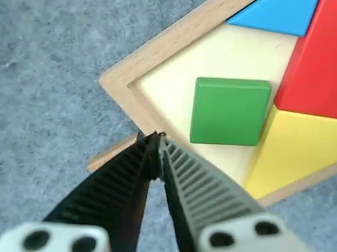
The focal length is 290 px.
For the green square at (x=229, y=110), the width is 1.5 inches.
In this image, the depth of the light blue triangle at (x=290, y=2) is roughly 4.7 inches.
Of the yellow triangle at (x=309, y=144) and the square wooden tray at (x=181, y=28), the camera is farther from the yellow triangle.
